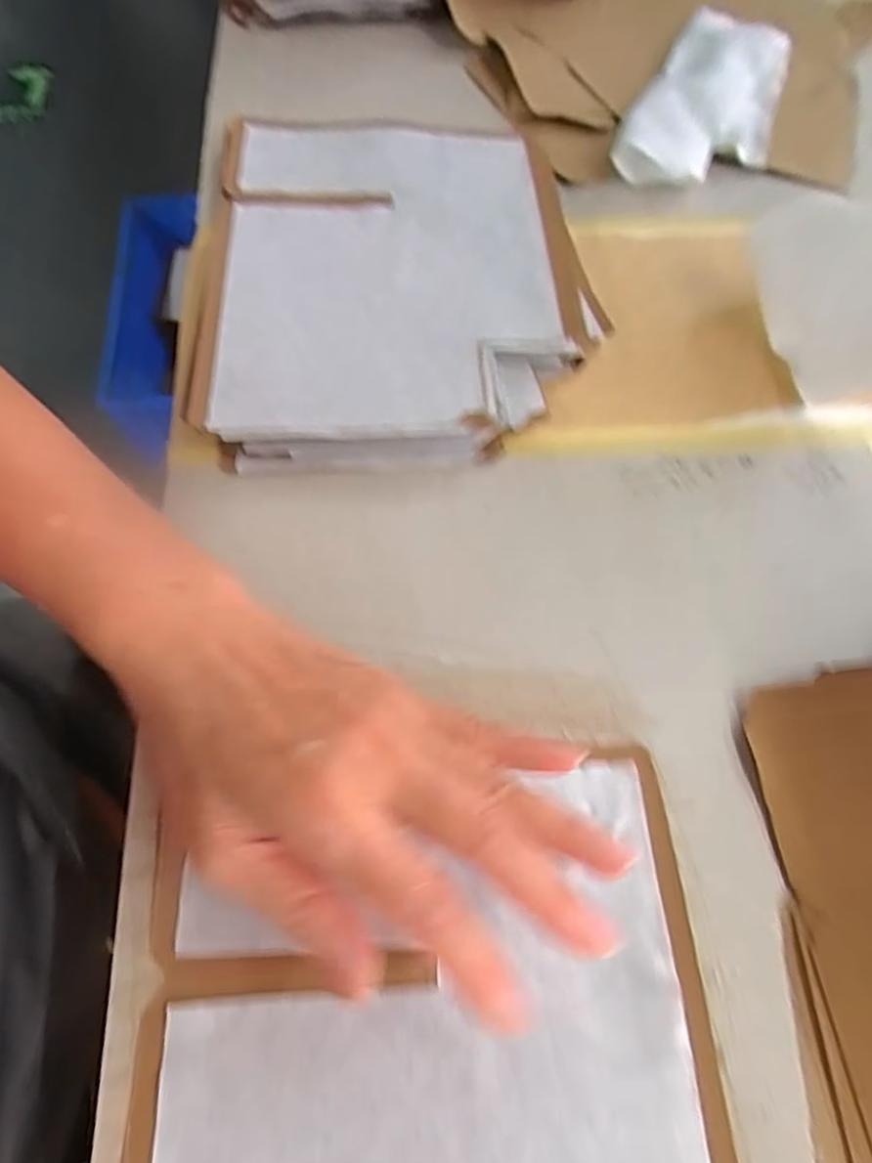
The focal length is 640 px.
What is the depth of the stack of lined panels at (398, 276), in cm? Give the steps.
Edge pixels: (196, 326), (611, 326)
Actual size ≈ 23.3 cm
Apparent size = 611 − 196 = 415 px
Depth = focal length × actual size / apparent size = 640 × 23.3 / 415 = 35.9 cm
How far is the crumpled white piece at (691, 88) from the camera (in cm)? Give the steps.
Edge pixels: (617, 173), (788, 36)
Actual size ≈ 15.5 cm
Apparent size = √((788 − 617)² + (173 − 36)²) = 219 px
Depth = focal length × actual size / apparent size = 640 × 15.5 / 219 = 45.3 cm
